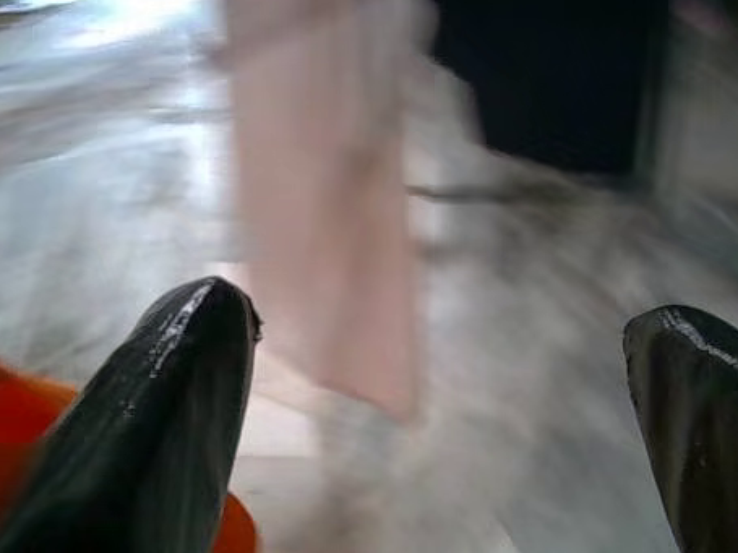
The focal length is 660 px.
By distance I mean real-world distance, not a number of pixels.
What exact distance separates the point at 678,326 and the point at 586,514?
0.78 metres

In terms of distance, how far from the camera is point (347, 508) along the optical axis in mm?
819

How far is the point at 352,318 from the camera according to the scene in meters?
0.80

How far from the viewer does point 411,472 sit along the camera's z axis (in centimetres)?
83.6

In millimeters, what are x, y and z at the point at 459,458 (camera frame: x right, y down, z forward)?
(119, 237, 840)

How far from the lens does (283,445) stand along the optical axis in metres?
0.89

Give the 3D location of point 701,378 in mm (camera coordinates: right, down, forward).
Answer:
(39, 12, 74)

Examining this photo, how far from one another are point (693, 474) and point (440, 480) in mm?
787

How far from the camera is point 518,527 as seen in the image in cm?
77.3

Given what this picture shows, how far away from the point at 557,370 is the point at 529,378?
0.135 ft

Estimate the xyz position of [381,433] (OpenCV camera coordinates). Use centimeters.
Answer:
(1.9, 21.3, 88.0)

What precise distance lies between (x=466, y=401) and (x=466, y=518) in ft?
0.54

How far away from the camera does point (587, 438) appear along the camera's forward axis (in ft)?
2.72

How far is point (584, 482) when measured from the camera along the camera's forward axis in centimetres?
79.6

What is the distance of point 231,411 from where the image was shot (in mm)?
87

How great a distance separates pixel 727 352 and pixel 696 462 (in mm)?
14

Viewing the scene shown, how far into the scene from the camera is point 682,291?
3.193 ft
